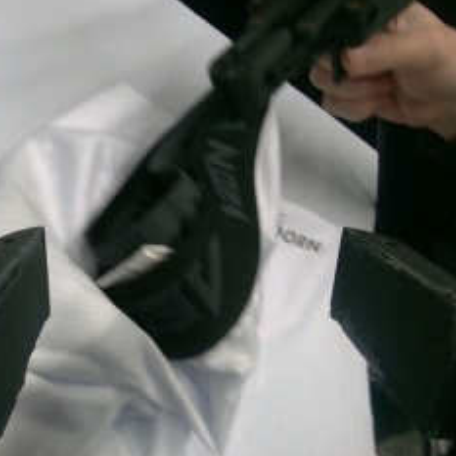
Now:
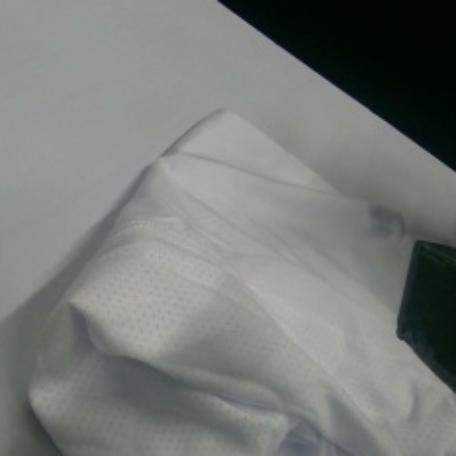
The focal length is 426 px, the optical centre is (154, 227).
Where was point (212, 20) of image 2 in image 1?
out of view
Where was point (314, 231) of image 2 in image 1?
hidden
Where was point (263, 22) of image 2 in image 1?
out of view
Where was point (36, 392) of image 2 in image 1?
out of view
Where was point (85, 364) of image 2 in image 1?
out of view
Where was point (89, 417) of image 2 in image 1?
out of view
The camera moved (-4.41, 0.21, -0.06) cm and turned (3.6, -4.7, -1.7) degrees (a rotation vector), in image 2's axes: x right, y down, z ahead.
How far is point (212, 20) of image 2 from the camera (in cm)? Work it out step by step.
Same point in image 1: out of view, so can't triangulate
Depth ≈ 40.3 cm
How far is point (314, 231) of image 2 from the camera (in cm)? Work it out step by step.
Same point in image 1: hidden, so can't triangulate
Depth ≈ 25.4 cm
